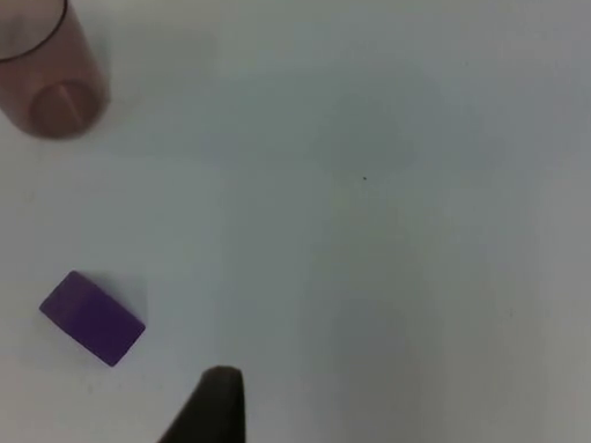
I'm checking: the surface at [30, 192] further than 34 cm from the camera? yes
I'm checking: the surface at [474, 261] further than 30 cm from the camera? yes
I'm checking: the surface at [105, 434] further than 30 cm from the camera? yes
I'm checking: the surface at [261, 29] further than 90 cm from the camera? no
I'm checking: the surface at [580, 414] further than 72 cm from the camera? no
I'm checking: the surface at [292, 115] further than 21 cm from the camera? yes
